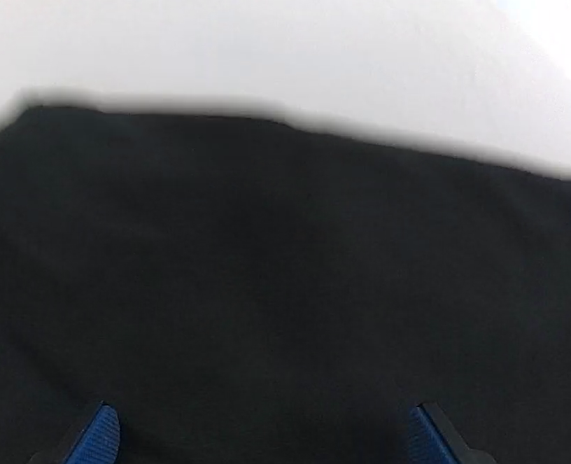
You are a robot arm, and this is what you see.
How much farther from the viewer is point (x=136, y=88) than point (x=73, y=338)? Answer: Roughly 0.118 meters.
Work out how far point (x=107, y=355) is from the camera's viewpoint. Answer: Roughly 0.154 meters.
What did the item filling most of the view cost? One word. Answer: Unknown
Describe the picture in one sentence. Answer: A close-up of what looks like plain black fabric fills most of the view, with a blurry white area above it and two blue-padded gripper tips at the bottom edge.
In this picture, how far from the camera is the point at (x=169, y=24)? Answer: Roughly 0.338 meters.
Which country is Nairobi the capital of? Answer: Nairobi is the capital of Kenya.
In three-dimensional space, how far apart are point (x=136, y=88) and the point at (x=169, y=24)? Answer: Roughly 0.105 meters.
